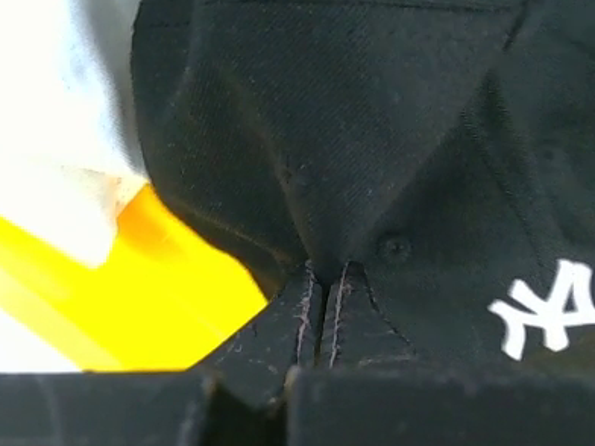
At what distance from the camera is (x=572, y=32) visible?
149 mm

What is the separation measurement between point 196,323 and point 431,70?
0.172 meters

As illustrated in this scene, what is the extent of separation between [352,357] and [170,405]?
52 mm

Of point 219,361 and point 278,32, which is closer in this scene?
point 219,361

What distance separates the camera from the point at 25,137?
0.162m

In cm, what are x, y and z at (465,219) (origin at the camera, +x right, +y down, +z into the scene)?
(4.4, -0.1, 15.4)

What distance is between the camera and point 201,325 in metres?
0.252

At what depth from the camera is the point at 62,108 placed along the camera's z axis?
0.523 ft

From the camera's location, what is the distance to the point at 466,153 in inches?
5.91

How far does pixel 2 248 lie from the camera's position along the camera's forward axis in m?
0.192

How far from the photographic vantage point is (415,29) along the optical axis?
0.349 ft

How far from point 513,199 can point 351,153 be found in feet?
0.196

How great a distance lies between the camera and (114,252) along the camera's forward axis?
0.242 m

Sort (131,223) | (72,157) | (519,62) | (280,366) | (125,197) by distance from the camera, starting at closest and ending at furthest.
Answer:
(280,366), (519,62), (72,157), (125,197), (131,223)

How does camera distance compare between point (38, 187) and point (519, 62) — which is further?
point (38, 187)

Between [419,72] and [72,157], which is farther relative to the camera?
[72,157]

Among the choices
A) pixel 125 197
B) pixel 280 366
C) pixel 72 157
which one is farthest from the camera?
pixel 125 197

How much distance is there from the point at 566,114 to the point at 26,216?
161 millimetres

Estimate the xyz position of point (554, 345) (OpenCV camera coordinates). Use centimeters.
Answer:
(7.3, 3.5, 16.4)

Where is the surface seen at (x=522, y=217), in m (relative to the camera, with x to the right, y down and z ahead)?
(0.060, -0.001, 0.153)

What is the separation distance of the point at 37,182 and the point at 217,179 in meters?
0.076

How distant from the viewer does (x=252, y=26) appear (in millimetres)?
114

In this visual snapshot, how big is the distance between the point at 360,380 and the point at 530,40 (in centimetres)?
14.0
